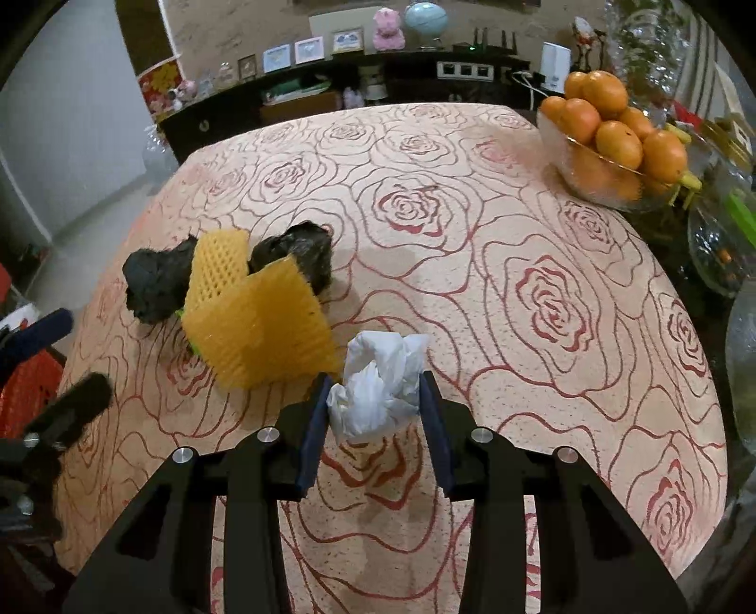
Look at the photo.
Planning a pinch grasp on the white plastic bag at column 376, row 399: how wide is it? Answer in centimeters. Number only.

2.9

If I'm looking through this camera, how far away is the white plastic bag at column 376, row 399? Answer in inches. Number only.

4.0

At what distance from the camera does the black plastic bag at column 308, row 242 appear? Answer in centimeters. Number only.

16.5

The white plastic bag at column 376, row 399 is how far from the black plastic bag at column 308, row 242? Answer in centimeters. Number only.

10.4

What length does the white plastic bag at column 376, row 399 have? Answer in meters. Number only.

0.043

